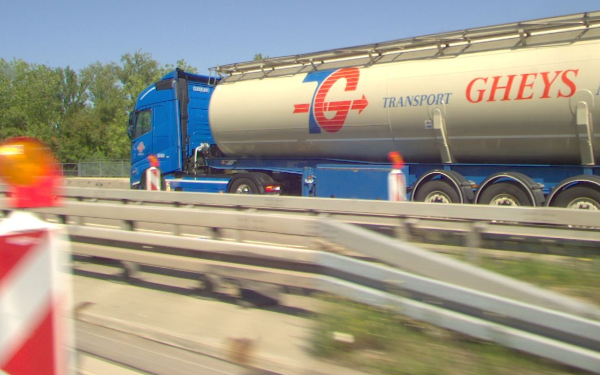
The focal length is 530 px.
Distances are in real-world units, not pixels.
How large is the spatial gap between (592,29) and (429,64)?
2.93m

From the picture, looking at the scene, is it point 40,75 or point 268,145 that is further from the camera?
point 40,75

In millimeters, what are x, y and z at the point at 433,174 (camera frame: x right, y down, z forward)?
(2736, -265, 10608)

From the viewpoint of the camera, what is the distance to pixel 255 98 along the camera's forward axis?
13.2 m

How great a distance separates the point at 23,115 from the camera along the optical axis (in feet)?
184

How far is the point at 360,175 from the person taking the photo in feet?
36.6

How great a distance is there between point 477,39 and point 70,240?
7.71 meters

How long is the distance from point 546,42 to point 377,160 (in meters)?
4.29

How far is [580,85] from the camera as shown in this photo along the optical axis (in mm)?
8153

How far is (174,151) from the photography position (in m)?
15.3

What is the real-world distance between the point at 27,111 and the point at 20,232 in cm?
5982

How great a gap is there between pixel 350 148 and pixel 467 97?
10.3ft

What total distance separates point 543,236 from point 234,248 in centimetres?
440

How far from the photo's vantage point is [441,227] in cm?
626

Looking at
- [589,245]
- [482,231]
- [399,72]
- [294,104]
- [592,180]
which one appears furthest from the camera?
[294,104]

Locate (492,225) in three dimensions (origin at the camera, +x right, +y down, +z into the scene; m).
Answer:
(2.26, 0.43, 6.08)

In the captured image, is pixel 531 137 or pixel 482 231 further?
pixel 531 137

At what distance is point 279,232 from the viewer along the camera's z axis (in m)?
4.82

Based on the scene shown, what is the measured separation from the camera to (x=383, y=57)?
1117cm

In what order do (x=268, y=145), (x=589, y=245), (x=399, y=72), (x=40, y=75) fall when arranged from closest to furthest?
(x=589, y=245)
(x=399, y=72)
(x=268, y=145)
(x=40, y=75)

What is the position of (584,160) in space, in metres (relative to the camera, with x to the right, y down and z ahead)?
(4.92, -0.45, 8.78)

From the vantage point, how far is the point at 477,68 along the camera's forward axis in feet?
30.8
